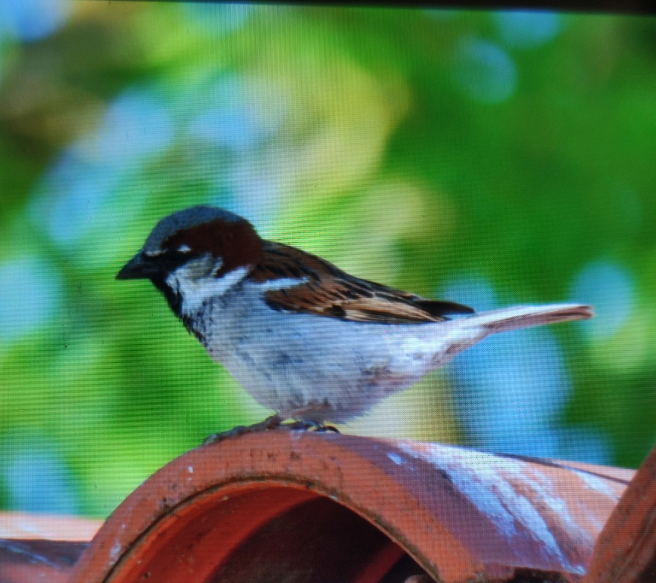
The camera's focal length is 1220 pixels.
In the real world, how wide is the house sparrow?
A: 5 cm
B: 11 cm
A
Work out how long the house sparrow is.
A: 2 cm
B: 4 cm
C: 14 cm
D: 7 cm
C
